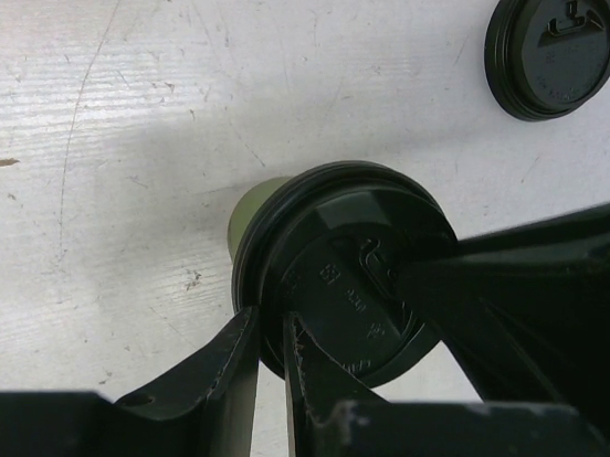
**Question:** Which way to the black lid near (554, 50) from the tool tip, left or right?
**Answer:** Right

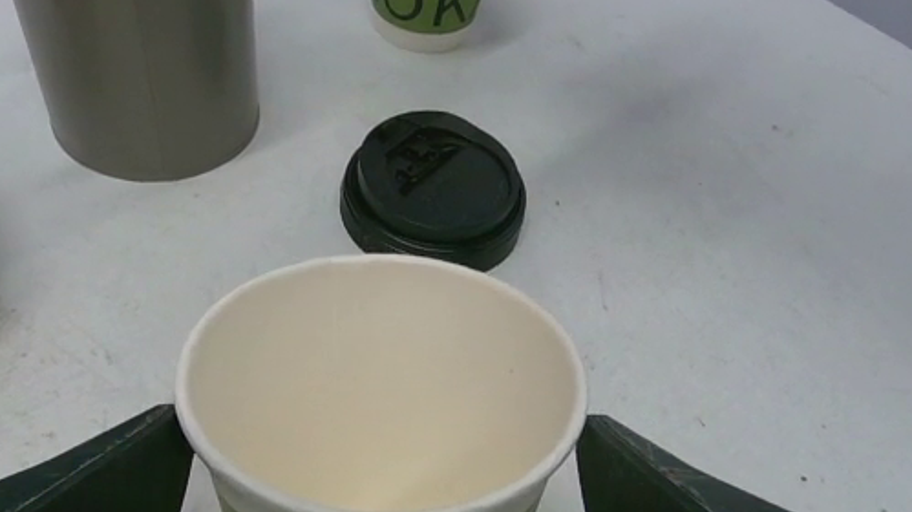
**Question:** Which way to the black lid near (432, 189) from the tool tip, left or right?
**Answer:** Right

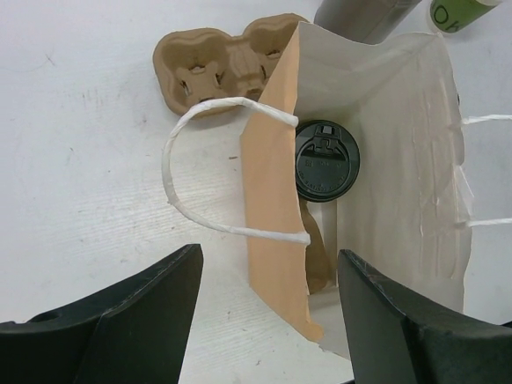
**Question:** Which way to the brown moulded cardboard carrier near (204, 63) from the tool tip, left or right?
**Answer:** Left

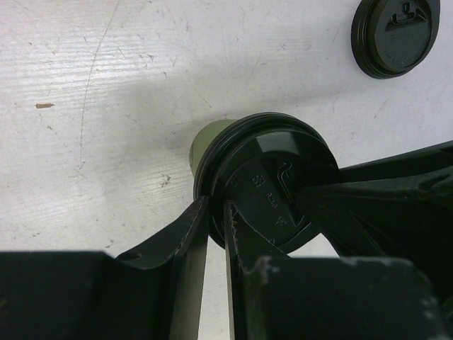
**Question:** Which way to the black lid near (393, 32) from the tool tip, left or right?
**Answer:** Right

